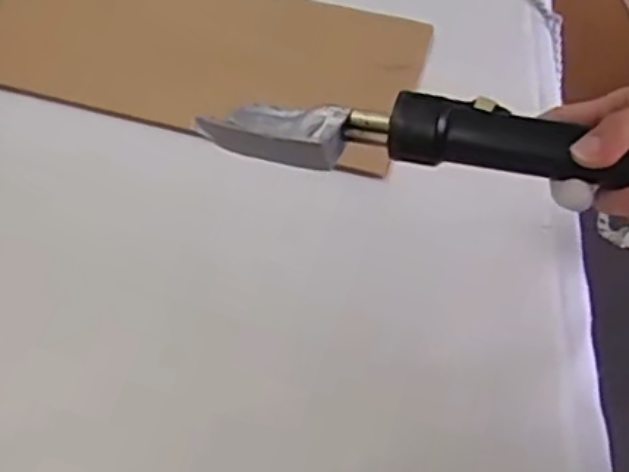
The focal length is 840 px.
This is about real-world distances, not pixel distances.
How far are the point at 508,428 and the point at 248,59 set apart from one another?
1.307ft

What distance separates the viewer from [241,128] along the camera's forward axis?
1.553 feet

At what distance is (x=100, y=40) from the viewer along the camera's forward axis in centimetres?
75.0

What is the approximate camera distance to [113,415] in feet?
1.662

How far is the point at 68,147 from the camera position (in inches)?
26.99

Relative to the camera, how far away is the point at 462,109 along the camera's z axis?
1.491 feet

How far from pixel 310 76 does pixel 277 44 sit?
4.0cm

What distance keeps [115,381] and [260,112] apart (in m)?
0.184

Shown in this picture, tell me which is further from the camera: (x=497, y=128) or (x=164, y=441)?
(x=164, y=441)

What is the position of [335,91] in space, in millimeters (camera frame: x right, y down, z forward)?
(19, -131, 768)

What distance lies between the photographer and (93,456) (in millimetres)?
501

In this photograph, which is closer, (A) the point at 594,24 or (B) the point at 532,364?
(B) the point at 532,364

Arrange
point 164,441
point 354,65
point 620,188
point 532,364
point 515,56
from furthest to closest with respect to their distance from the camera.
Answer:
point 515,56 → point 354,65 → point 532,364 → point 164,441 → point 620,188

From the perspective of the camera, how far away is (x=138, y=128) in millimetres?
694

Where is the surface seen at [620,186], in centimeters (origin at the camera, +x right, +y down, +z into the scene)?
(15.9, -2.5, 43.1)

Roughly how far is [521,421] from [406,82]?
337mm

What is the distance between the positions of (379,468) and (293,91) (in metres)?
0.374

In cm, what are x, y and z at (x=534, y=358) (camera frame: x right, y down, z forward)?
(15.4, 8.6, 58.6)

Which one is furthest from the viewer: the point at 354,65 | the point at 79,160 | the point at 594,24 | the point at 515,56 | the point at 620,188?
the point at 594,24

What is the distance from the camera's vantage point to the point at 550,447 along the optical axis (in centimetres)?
53.2

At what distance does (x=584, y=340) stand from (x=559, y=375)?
1.40 inches

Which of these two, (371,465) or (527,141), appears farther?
(371,465)

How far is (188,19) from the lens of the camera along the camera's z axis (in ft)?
2.460
